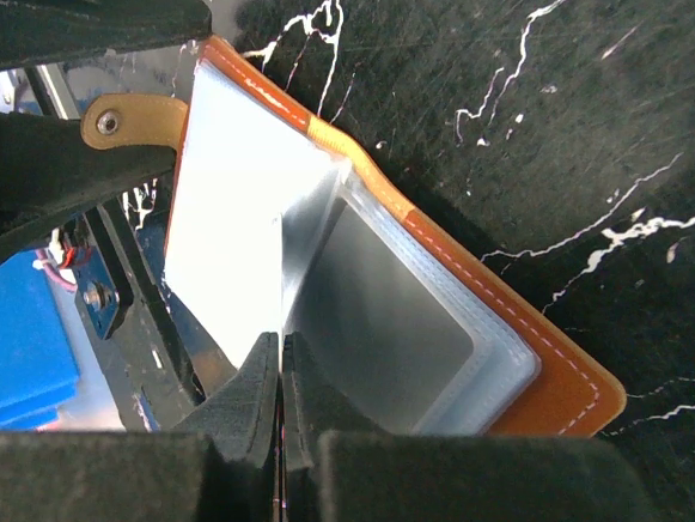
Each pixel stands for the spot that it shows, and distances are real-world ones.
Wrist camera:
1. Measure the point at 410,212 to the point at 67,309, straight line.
15.0 inches
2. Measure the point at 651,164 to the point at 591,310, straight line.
1.2 inches
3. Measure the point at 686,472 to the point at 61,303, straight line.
17.6 inches
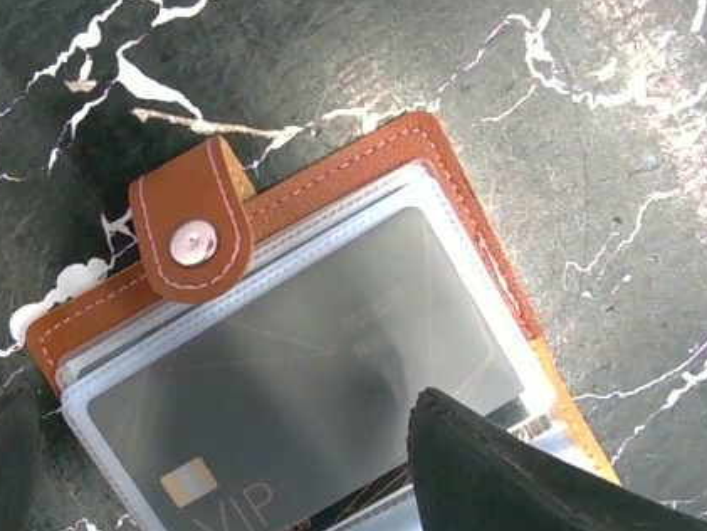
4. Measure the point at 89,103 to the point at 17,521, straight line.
3.5 inches
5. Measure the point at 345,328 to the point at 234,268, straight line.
1.5 inches
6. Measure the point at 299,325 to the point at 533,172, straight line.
2.4 inches
